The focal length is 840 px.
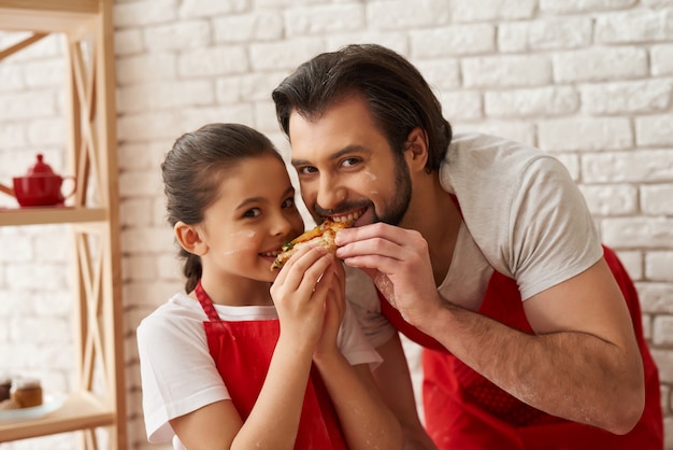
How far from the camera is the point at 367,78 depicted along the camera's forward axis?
1.92m

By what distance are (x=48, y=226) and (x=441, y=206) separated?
1732mm

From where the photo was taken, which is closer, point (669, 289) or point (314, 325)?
point (314, 325)

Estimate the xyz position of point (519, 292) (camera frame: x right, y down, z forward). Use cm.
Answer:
(45, 16, 205)

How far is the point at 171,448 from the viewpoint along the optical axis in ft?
10.2

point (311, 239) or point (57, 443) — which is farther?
point (57, 443)

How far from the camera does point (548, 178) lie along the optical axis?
1.93m

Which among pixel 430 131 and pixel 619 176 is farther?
pixel 619 176

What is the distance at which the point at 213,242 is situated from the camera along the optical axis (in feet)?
6.02

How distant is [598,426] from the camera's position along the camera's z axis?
1929 millimetres

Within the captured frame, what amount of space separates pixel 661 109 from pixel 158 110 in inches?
66.4

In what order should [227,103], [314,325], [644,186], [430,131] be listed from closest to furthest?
[314,325] < [430,131] < [644,186] < [227,103]

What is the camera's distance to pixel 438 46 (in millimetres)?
2645

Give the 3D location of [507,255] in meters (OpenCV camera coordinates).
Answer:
(0.40, 0.07, 1.96)

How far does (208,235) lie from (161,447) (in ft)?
5.10

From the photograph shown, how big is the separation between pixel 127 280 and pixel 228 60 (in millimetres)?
886

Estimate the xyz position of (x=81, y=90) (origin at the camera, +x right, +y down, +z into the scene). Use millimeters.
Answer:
(-809, -424, 2656)

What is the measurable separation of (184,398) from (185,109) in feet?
4.95

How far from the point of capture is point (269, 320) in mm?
1854

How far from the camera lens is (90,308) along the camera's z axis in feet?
8.77

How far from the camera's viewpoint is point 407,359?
2805mm

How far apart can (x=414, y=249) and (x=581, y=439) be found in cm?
79

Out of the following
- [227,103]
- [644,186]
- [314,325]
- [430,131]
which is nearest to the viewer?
[314,325]
